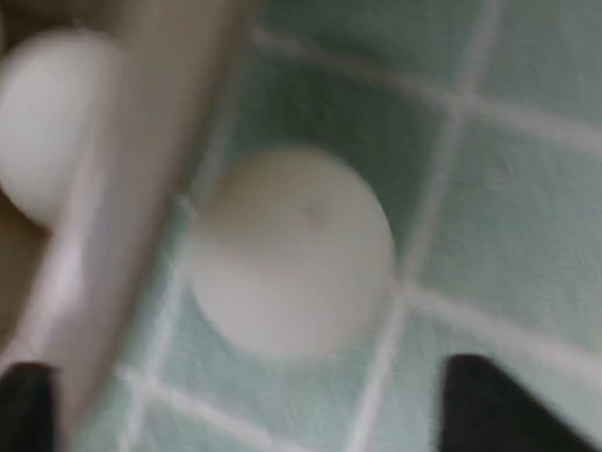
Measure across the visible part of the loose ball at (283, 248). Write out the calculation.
True size ≈ 4.3 cm
Edges: (219, 184), (367, 333)
Size in the image = √((367 − 219)² + (333 − 184)²) = 210 px
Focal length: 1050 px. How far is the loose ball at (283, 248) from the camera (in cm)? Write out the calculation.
Depth = focal length × true size / size in the image = 1050 × 4.3 / 210 = 21.5 cm
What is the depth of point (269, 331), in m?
0.20
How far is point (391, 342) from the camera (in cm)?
21.8
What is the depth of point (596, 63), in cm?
20.4
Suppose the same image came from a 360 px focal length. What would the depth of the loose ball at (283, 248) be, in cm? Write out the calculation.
Depth = focal length × true size / size in the image = 360 × 4.3 / 210 = 7.4 cm
